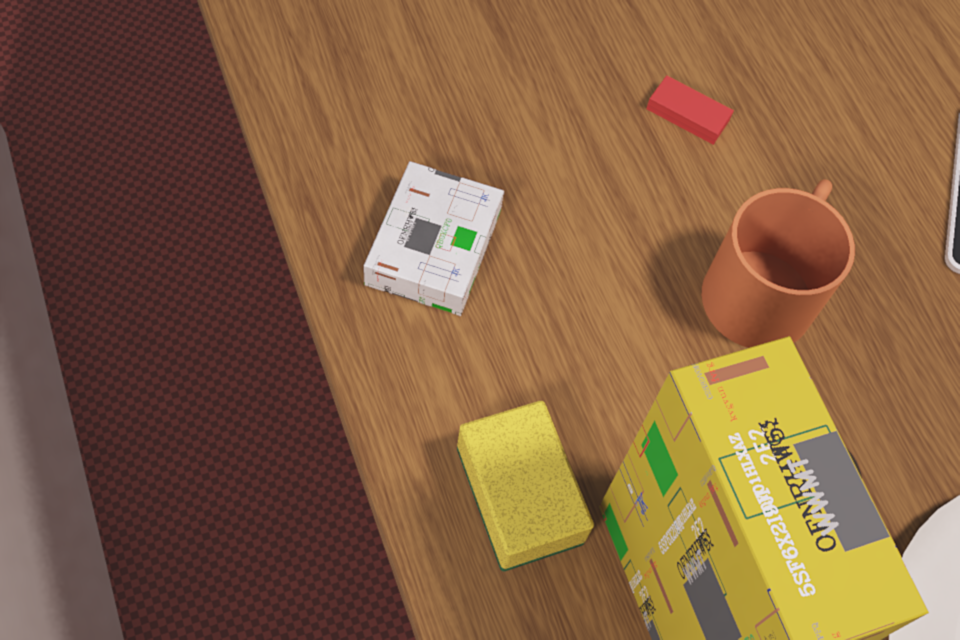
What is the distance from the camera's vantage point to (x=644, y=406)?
0.747m

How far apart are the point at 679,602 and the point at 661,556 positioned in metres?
0.026

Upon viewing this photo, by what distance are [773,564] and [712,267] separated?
0.308m

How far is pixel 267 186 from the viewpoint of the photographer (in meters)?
0.805

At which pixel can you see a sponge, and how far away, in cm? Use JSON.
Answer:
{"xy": [523, 485], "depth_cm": 67.6}

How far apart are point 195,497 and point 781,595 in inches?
49.00

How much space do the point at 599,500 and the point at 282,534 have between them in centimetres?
96.1

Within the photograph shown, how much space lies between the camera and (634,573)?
676 mm

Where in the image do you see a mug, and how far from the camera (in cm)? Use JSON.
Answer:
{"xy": [784, 256], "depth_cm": 79.8}

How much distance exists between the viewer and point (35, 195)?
5.946 ft

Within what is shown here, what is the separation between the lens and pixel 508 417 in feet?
2.280

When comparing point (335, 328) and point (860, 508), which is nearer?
point (860, 508)

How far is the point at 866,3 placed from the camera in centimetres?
92.5

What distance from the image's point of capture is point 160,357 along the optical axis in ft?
5.577

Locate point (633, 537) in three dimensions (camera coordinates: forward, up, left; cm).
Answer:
(65.9, -12.5, -8.9)

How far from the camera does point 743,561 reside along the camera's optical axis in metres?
0.507

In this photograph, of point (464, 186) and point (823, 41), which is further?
point (823, 41)

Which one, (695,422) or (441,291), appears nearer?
(695,422)

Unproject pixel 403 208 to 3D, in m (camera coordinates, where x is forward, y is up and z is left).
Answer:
(0.772, 0.075, 0.052)
